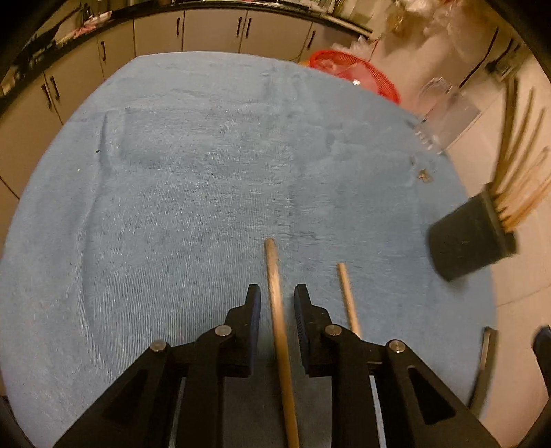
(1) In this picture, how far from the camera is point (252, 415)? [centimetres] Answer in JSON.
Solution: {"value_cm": 9.8}
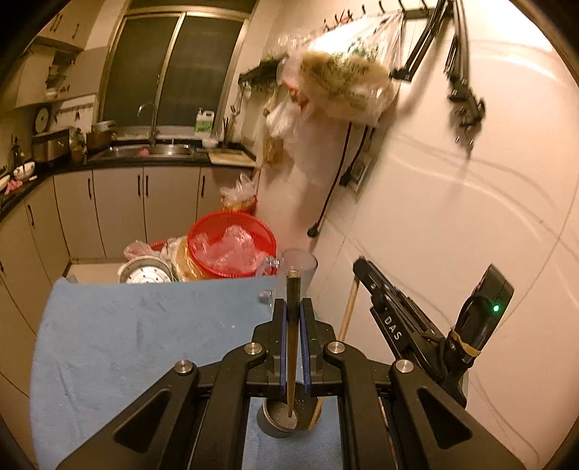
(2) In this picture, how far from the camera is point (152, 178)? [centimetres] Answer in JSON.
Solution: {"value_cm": 111.2}
